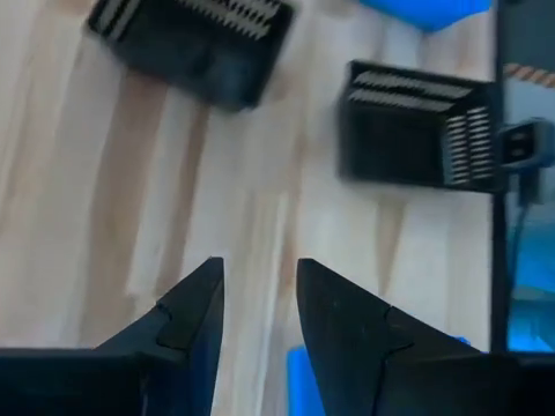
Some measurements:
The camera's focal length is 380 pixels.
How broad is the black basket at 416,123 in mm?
Just about 152 mm.

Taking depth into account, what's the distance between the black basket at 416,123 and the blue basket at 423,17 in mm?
Straight line: 119 mm.

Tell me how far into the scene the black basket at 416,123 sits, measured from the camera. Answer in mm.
Looks like 406 mm.

